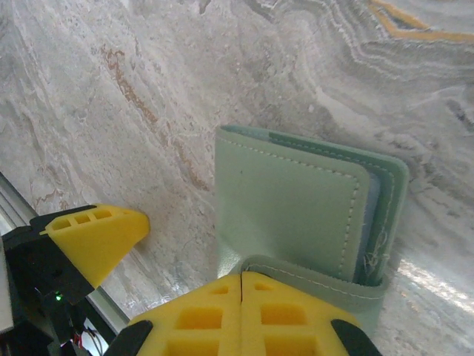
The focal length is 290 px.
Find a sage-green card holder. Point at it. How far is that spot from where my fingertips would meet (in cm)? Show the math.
Where the fingertips would meet: at (241, 288), depth ≈ 9.3 cm
Sage-green card holder: at (308, 209), depth ≈ 8.4 cm
Ahead = object depth − fingertip depth = 8.4 − 9.3 = -0.9 cm
Right of the fingertips ≈ 1.9 cm
Down from the fingertips ≈ -2.6 cm
Total distance = √(ahead² + right² + down²) = √((-0.9)² + 1.9² + (-2.6)²) = 3.3 cm
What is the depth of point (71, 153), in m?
0.26
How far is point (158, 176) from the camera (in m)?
0.19
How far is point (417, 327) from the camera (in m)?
0.11
